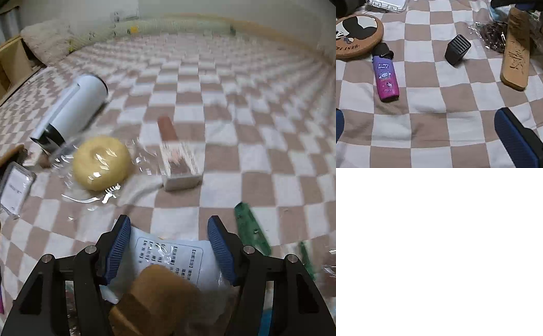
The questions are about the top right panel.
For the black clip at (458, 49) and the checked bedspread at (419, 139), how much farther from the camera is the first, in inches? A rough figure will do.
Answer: 2
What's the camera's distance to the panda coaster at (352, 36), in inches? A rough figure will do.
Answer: 9
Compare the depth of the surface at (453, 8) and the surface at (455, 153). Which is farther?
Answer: surface at (453, 8)
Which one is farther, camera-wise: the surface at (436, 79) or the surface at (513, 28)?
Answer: surface at (513, 28)
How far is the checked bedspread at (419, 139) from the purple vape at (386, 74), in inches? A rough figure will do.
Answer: 3
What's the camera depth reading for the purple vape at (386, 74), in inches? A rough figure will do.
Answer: 8
